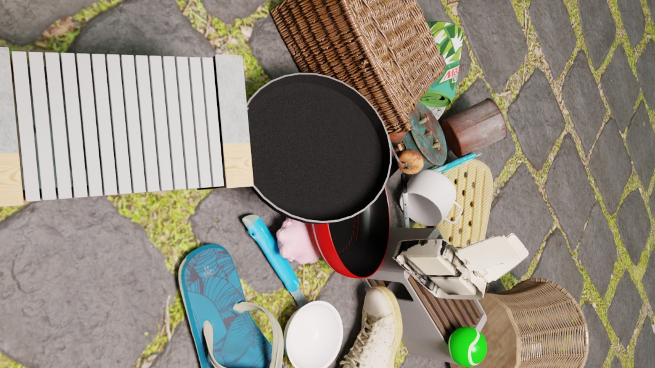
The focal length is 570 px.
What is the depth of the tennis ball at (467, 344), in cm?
95.3
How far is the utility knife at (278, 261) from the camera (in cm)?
86.6
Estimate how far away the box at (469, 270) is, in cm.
87.1
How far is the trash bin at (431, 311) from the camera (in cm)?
101.9
